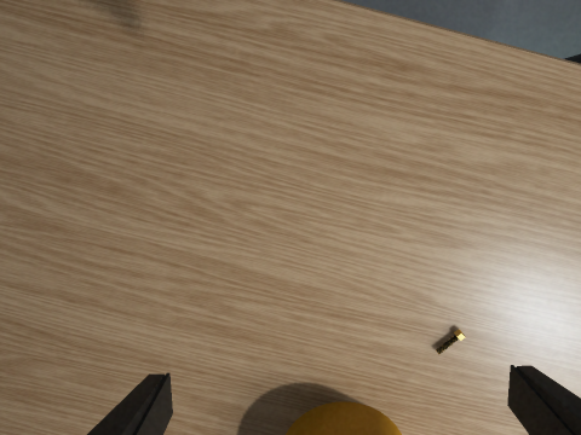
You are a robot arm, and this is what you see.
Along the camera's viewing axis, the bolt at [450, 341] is 35.9 centimeters out.
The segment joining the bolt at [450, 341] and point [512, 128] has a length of 16.8 centimeters.
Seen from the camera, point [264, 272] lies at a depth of 36.4 centimeters.
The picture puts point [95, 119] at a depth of 35.1 centimeters.
